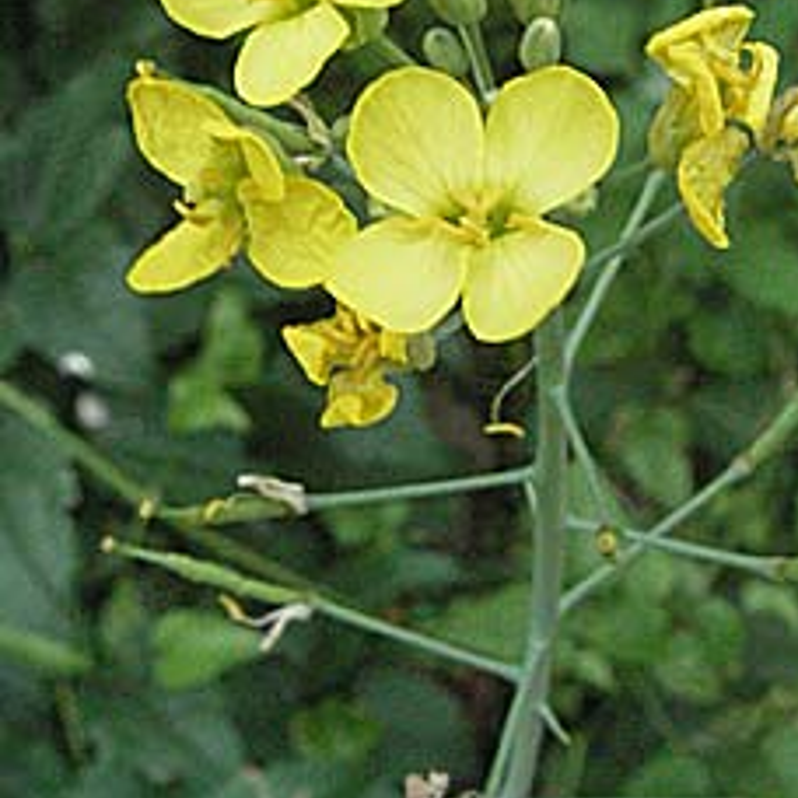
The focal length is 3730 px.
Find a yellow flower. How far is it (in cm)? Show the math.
Pixel: (470, 197)
Edges: (376, 320), (572, 71)
Size in pixels = √((572 - 376)² + (320 - 71)²) = 317 px
Actual size ≈ 2.1 cm
Depth = focal length · actual size / size in pixels = 3730 · 2.1 / 317 = 24.7 cm
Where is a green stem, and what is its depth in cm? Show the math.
Pixel: (309, 603)
Edges: (106, 540), (516, 673)
Size in pixels = √((516 - 106)² + (673 - 540)²) = 431 px
Actual size ≈ 3.2 cm
Depth = focal length · actual size / size in pixels = 3730 · 3.2 / 431 = 27.7 cm
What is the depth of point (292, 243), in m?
0.248
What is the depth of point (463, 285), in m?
0.246
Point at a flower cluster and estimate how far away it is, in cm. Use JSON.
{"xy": [446, 120], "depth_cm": 24.7}
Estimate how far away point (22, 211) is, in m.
0.378
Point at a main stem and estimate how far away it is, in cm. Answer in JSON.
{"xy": [533, 670], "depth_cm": 28.5}
